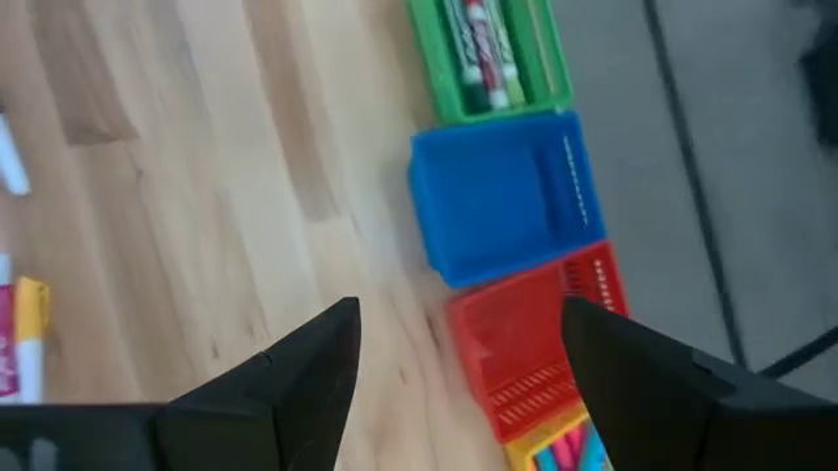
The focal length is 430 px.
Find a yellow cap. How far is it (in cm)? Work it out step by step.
Position in the image: (30, 289)
Edge pixels: (32, 280), (32, 338)
Apparent size = 338 − 280 = 58 px
Physical size ≈ 3.5 cm
Distance from the camera = focal length × physical size ÷ apparent size = 430 × 3.5 ÷ 58 = 25.9 cm
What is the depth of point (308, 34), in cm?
33.6
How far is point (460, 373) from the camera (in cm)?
36.4
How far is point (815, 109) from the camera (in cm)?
203.1
